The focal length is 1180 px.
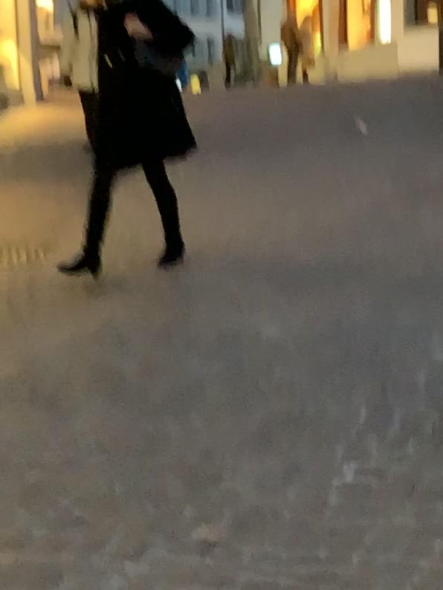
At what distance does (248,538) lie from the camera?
2981mm

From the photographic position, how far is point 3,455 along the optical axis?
3.76m

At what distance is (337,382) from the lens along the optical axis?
4.09m

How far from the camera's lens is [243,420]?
3.81 meters

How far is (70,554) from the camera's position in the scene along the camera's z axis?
9.84 ft
